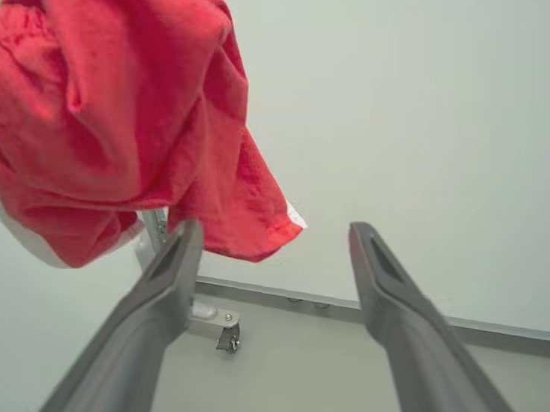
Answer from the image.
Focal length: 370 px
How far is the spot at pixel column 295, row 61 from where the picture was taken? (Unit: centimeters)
approx. 62.5 centimeters
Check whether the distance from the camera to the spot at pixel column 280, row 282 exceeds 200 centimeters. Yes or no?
no
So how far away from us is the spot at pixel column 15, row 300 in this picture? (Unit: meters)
approx. 0.565 meters
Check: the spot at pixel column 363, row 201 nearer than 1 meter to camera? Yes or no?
yes
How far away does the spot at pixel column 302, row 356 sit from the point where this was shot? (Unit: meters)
approx. 0.776 meters
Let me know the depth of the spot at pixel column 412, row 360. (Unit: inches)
approx. 2.8 inches
